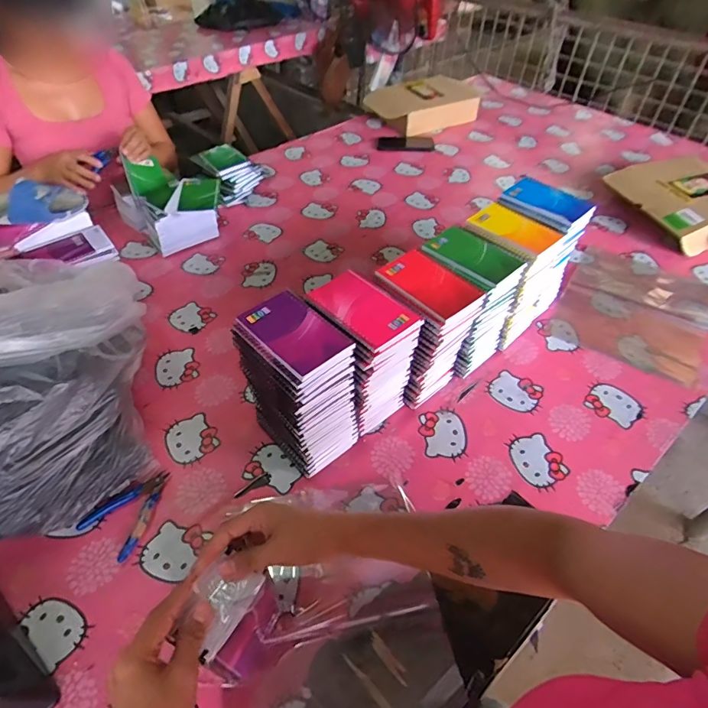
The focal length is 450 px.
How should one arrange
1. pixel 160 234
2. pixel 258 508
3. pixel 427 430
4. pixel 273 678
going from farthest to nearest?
pixel 160 234, pixel 427 430, pixel 273 678, pixel 258 508

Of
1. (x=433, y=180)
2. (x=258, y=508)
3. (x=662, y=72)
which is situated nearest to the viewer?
(x=258, y=508)

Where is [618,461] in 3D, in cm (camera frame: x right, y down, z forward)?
(40.9, 16.6, 70.1)

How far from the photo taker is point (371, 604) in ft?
1.834

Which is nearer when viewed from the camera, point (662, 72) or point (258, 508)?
point (258, 508)

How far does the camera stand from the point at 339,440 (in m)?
0.657

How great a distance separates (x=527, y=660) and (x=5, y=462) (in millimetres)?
798

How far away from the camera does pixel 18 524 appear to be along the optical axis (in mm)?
556

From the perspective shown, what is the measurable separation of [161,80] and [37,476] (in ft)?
6.564

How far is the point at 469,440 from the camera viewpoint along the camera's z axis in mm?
712

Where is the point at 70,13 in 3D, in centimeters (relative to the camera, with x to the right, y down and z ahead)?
(-61.7, -74.2, 99.0)

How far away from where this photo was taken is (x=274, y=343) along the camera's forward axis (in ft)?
1.764

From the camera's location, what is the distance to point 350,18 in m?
2.107

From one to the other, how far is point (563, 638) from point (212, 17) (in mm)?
2807

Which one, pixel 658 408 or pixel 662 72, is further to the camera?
pixel 662 72

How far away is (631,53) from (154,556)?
6.755 feet

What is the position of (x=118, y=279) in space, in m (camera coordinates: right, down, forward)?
(-0.352, -0.111, 0.678)

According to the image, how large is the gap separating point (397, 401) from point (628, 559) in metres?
0.417

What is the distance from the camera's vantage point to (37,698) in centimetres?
45.1

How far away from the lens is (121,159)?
1.035 metres

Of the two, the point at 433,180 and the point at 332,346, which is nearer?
the point at 332,346

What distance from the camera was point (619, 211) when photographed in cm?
125.5

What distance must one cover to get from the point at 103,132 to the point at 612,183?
4.384ft
